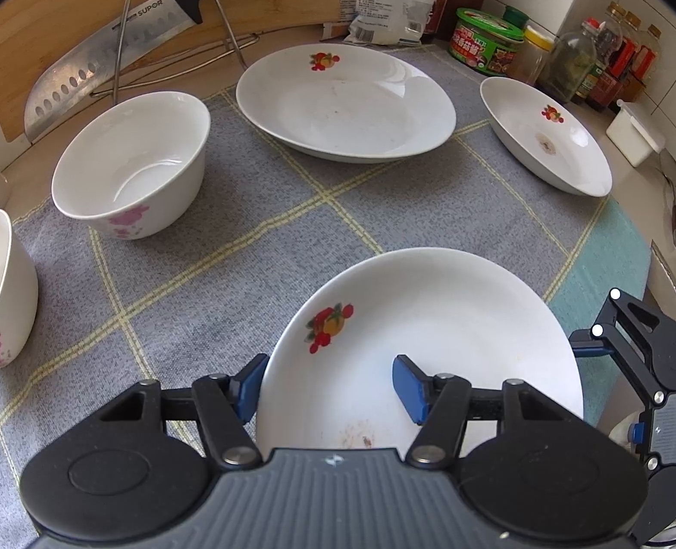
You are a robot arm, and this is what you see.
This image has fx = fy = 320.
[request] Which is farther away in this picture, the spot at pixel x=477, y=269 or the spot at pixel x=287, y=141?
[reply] The spot at pixel x=287, y=141 is more distant.
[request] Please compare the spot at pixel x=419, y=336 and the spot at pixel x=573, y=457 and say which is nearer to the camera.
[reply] The spot at pixel x=573, y=457 is nearer.
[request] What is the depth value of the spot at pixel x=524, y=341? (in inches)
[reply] Looks like 6.4 in.
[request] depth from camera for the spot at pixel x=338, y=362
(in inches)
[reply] Around 6.0 in.
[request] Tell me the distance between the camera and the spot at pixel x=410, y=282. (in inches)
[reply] The spot at pixel x=410, y=282 sits about 6.4 in away.
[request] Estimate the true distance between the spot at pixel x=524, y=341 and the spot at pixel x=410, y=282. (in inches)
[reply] roughly 3.1 in
